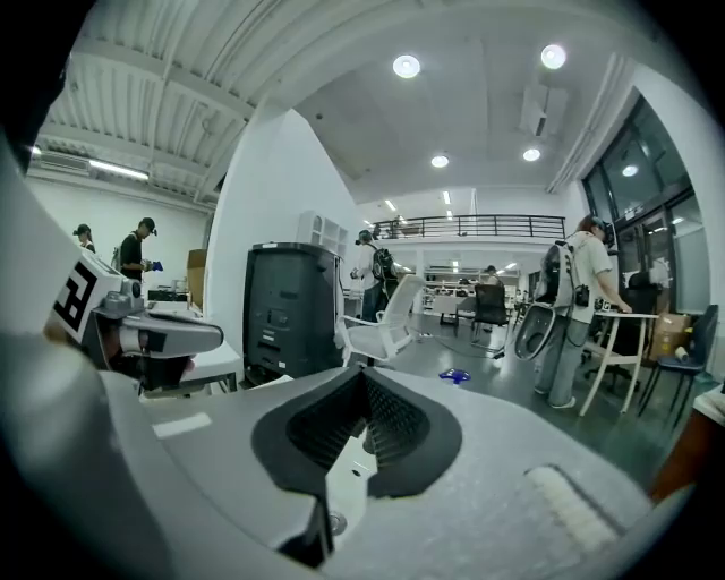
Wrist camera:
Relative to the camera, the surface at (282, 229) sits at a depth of 2.15 m.
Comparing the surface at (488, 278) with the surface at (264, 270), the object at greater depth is the surface at (488, 278).
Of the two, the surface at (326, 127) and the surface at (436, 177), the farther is the surface at (436, 177).
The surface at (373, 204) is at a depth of 7.59 m.
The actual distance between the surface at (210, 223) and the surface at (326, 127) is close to 4.36 m.
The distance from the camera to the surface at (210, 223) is 2.06 m.
